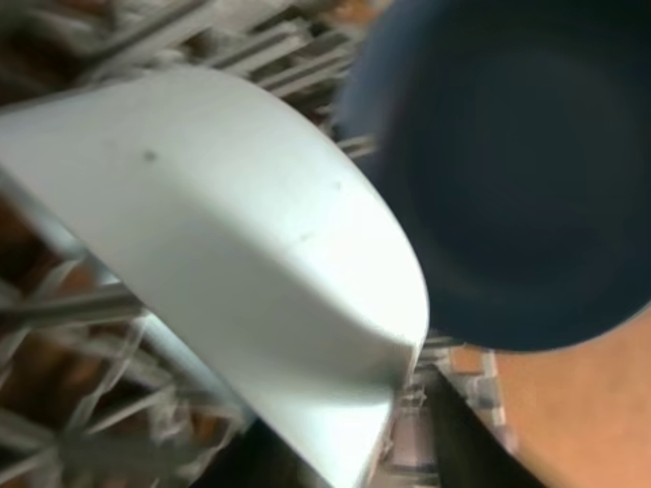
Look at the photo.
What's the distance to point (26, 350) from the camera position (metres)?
0.176 m
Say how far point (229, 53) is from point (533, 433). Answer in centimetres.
53.3 cm
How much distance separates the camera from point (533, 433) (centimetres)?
51.9 cm
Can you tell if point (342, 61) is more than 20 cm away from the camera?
Yep
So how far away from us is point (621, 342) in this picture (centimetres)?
44.2 cm
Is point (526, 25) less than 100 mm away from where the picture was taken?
Nope
